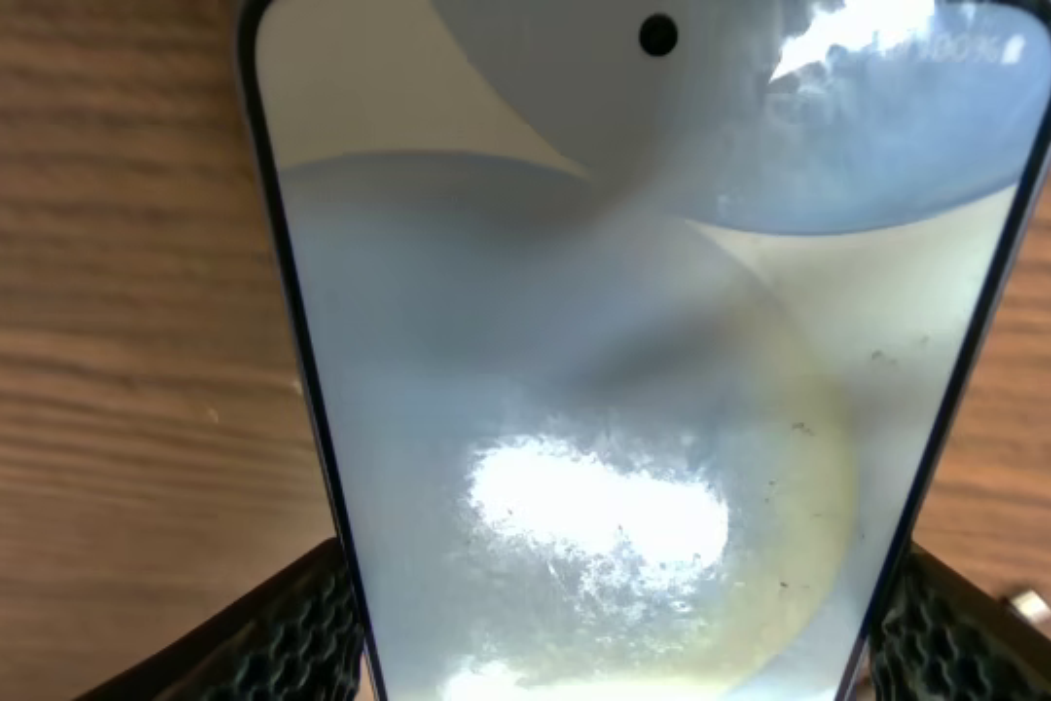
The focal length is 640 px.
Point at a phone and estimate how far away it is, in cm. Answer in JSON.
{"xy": [651, 215], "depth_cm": 6.2}
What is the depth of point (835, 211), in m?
0.06
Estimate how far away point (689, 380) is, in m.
0.07
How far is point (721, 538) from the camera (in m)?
0.08
